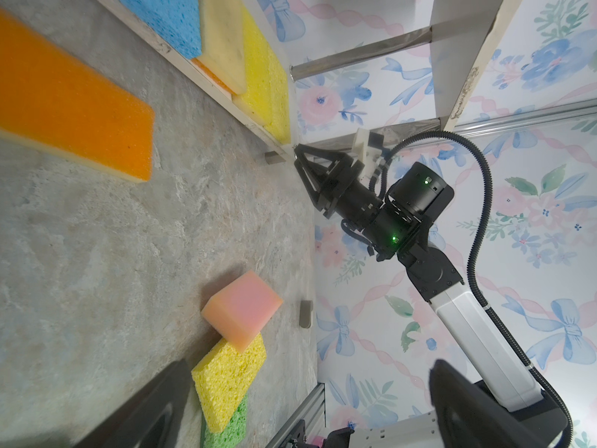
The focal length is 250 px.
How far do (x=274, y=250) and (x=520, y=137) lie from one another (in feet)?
2.68

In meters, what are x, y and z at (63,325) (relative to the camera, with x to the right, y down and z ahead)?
(-0.173, 0.070, 0.191)

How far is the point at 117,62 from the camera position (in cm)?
25.1

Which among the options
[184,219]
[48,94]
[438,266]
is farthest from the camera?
[438,266]

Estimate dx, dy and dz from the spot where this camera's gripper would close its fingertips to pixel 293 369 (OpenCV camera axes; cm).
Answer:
(-1.3, 26.1, 48.0)

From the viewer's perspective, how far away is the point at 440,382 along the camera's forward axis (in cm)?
8.3

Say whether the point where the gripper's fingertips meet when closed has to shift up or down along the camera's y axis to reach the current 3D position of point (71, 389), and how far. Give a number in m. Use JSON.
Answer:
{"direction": "down", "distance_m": 0.062}

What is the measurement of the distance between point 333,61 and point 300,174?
9.77 inches

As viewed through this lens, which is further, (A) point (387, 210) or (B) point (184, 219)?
(A) point (387, 210)

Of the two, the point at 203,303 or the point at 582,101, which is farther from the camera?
the point at 582,101

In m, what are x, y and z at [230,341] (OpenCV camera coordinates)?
(-0.083, 0.136, 0.310)

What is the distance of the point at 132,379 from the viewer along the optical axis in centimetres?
23.4

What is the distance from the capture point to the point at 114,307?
226 mm

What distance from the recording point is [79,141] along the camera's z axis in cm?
19.6

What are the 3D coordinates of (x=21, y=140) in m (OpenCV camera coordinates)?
(-0.179, -0.051, 0.172)

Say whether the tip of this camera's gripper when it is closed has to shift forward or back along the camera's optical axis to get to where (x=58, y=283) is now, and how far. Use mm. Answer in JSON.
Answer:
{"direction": "forward", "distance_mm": 99}

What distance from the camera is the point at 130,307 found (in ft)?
0.78

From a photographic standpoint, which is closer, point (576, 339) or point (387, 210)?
point (387, 210)

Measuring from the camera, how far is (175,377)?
0.280 ft

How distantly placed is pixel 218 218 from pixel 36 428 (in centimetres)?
24.6

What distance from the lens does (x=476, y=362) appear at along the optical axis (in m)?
0.34

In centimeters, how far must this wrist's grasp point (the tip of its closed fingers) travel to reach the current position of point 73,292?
20.6

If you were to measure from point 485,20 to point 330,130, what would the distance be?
622mm

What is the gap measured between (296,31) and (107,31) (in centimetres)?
39.3

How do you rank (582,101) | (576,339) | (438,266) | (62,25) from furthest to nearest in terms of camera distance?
(582,101), (576,339), (438,266), (62,25)

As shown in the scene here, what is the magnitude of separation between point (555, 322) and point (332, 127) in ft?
2.58

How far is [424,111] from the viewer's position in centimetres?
74.3
